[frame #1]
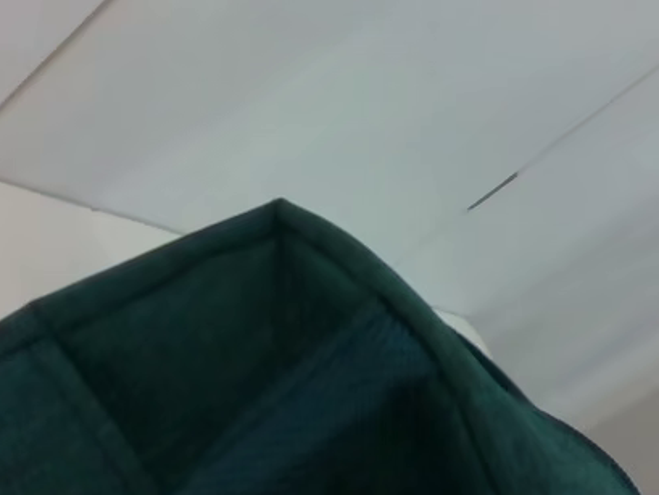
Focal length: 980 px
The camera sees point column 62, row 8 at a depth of 40.4 centimeters.
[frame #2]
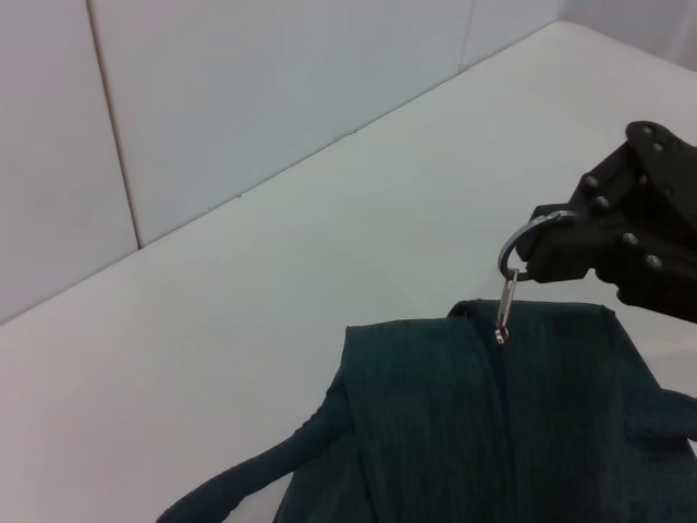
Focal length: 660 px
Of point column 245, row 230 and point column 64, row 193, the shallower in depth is point column 64, row 193.
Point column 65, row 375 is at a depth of 40.5 centimeters.
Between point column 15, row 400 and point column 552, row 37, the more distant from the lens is point column 552, row 37.
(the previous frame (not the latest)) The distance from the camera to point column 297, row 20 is 46.9 centimeters.
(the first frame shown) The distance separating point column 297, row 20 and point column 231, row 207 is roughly 15.1 centimeters.
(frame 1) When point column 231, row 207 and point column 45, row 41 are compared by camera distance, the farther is point column 231, row 207.
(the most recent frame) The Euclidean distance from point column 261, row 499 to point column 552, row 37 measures 63.2 centimeters.
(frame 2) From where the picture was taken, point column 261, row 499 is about 35.6 centimeters away.
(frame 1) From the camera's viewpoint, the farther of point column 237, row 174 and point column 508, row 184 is point column 508, row 184.
